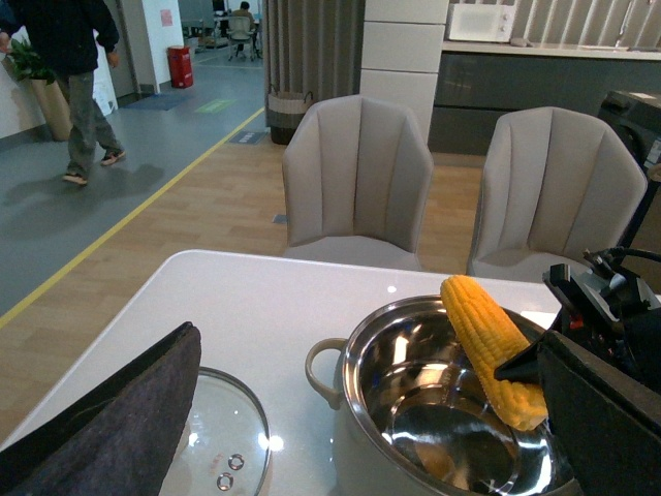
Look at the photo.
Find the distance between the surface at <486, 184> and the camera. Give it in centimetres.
126 centimetres.
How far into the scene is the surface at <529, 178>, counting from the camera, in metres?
1.30 metres.
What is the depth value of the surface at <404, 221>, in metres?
1.38 metres.
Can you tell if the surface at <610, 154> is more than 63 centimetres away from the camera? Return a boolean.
True
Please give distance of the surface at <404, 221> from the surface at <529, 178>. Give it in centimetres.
41 centimetres.
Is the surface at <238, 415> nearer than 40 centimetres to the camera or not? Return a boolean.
False
